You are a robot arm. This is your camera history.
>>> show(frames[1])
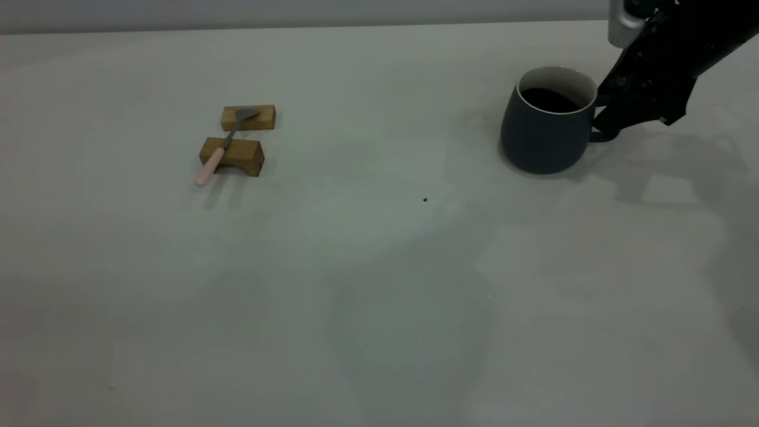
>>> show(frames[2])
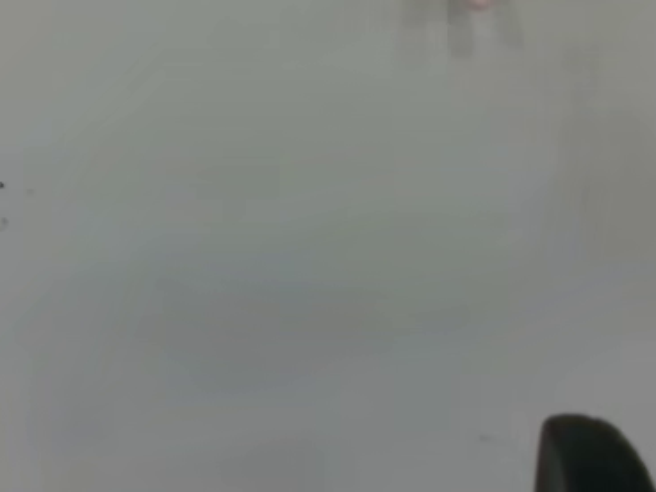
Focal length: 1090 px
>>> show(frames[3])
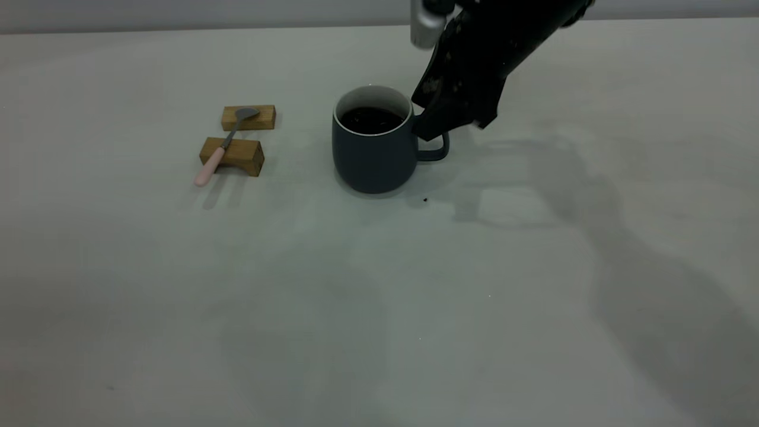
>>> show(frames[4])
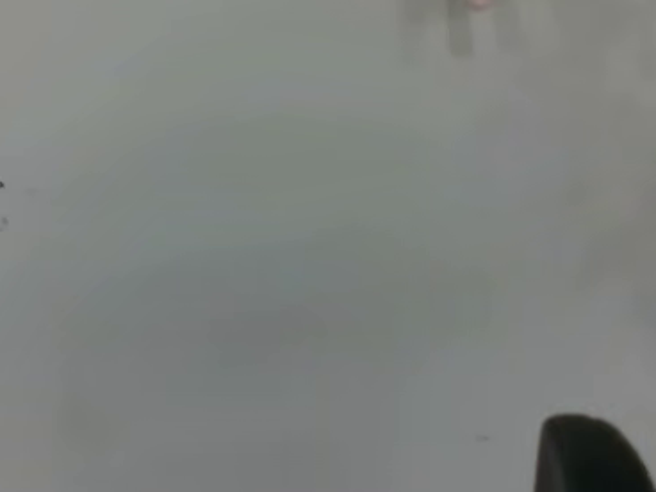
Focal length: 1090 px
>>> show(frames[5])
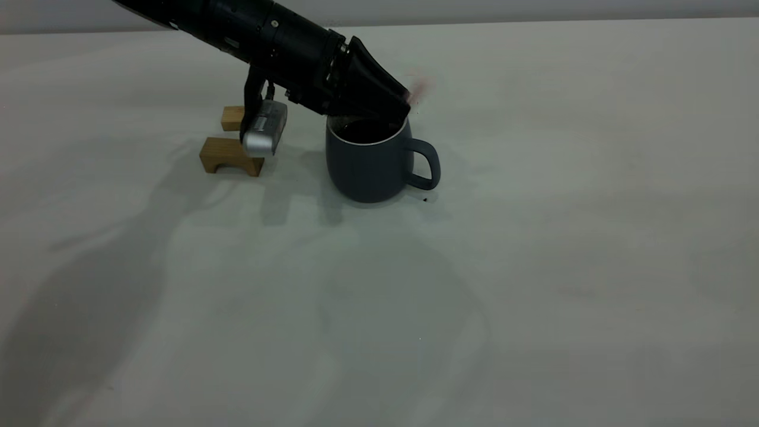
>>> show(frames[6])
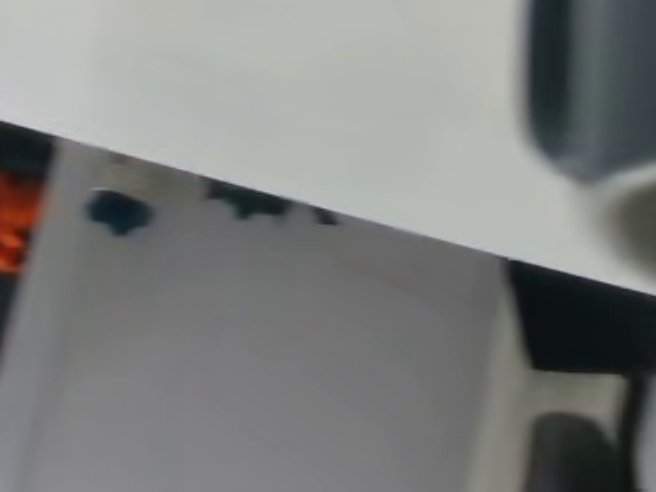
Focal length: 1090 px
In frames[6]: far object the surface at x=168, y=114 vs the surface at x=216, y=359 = The surface at x=216, y=359.
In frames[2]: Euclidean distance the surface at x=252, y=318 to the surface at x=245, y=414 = 0.046 m.
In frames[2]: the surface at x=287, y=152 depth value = 0.542 m.
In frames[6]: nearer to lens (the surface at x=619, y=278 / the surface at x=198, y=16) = The surface at x=198, y=16.
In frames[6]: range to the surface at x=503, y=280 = 1.555 m.
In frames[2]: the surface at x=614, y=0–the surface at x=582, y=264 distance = 0.154 m.
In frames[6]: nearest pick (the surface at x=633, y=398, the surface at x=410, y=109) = The surface at x=410, y=109.
